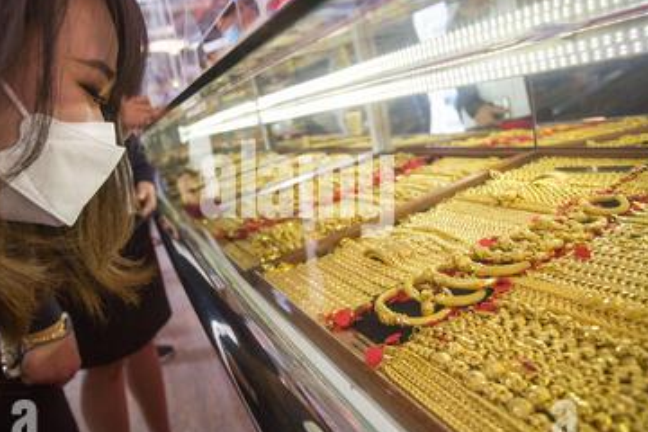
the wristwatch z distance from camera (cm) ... 57
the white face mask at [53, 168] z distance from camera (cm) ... 48
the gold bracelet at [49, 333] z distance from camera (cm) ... 59
